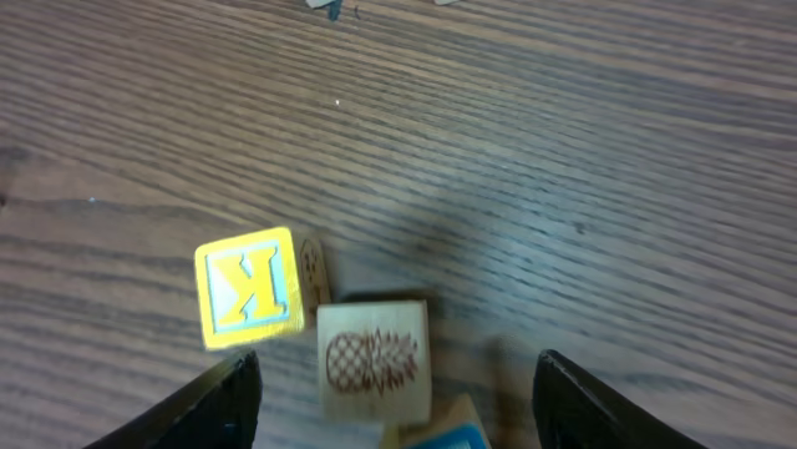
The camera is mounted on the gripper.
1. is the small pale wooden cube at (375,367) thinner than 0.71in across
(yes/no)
No.
